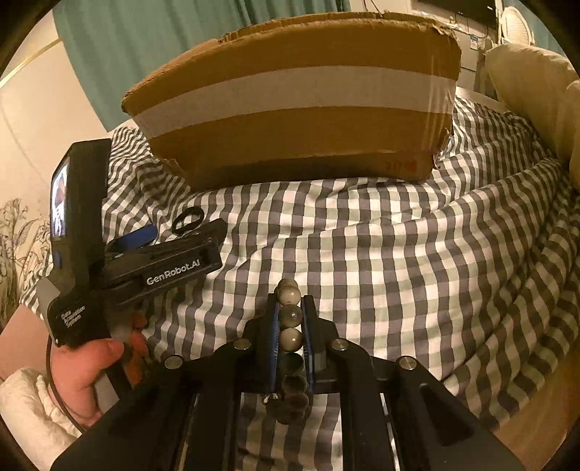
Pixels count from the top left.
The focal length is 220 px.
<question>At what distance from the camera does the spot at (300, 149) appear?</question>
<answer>17.2 cm</answer>
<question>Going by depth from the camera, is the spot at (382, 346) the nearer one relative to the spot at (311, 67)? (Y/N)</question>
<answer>N</answer>
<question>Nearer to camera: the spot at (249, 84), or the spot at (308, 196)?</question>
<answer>the spot at (249, 84)</answer>
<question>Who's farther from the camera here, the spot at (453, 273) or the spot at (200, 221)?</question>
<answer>the spot at (200, 221)</answer>
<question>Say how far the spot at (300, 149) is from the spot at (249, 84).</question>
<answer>6.9 cm</answer>
